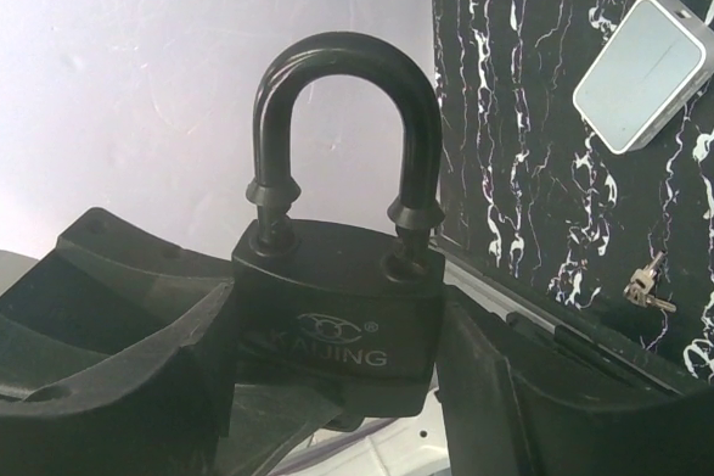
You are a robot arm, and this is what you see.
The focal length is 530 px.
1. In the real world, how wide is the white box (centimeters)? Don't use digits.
seven centimetres
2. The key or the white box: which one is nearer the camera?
the white box
